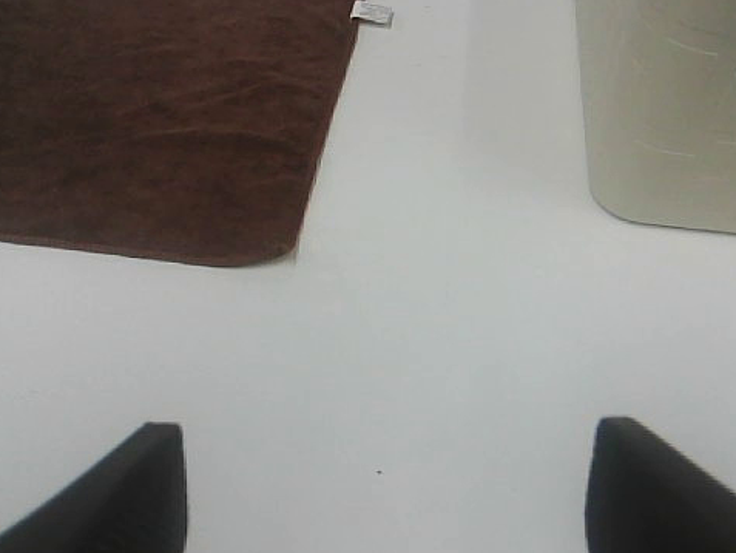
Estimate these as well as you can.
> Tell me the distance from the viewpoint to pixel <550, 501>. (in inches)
14 in
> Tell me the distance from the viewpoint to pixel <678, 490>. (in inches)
4 in
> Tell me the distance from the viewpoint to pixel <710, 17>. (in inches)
14 in
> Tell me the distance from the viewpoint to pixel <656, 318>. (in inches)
17 in
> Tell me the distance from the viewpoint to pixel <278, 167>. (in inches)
20 in
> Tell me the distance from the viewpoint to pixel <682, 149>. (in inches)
16 in
